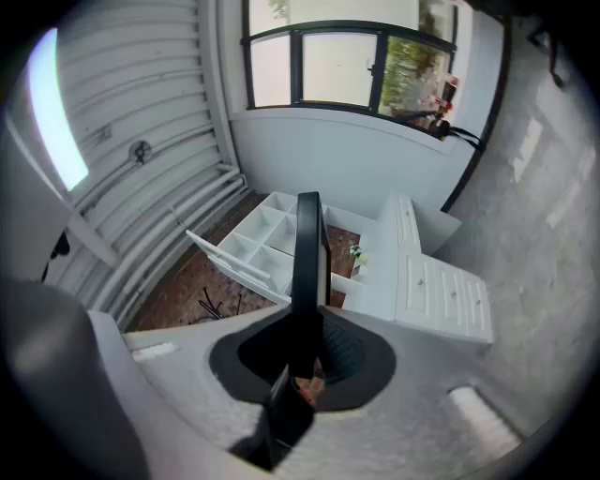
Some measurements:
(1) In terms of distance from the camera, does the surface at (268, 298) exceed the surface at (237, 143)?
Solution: No.
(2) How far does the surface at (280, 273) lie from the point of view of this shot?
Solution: Approx. 1.21 meters.
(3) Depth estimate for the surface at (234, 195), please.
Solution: Approx. 1.84 meters.
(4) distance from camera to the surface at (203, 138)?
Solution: Approx. 1.37 meters.
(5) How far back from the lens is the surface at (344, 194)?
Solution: Approx. 1.67 meters.
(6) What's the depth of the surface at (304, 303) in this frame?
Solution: Approx. 0.09 meters.
